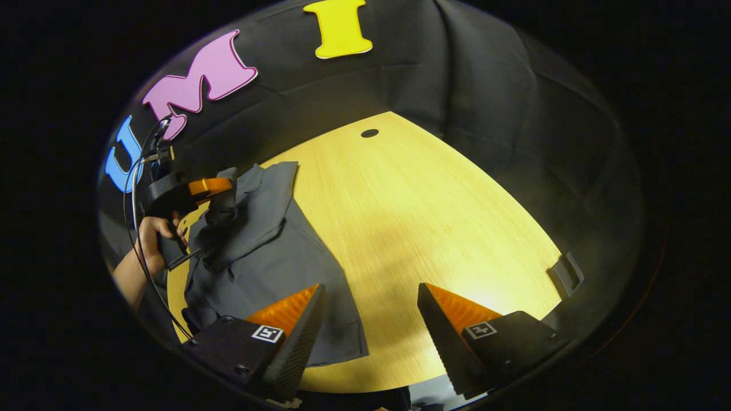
> How far is point (x=437, y=275) from where the picture was taken in cm? Leave out the unit.
22.4
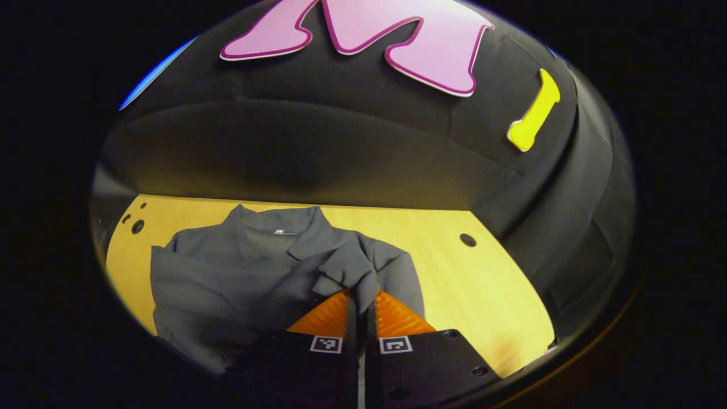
> How far is point (x=243, y=268) from where the picture was taken in cm? Leave out the unit.
22.9
